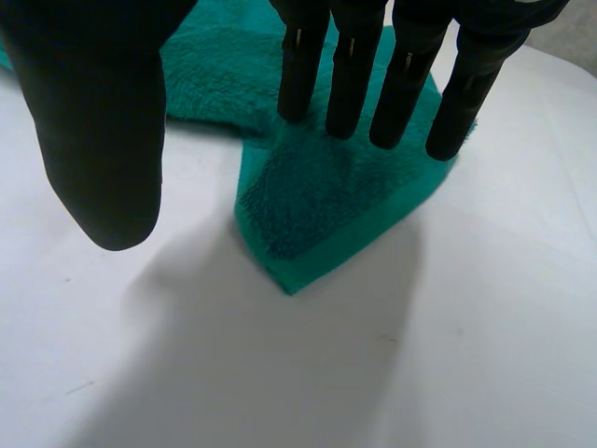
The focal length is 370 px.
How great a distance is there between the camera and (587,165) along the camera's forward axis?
0.309m

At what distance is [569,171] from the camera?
0.293m

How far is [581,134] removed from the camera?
1.180ft

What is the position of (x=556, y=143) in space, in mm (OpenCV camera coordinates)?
(234, -70, 326)

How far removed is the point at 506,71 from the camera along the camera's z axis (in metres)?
0.452

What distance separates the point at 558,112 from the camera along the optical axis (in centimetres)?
38.8

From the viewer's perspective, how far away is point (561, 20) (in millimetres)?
570

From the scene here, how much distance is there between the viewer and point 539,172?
0.277 metres

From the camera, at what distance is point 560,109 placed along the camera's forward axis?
398mm

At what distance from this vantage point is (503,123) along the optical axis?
32.2cm
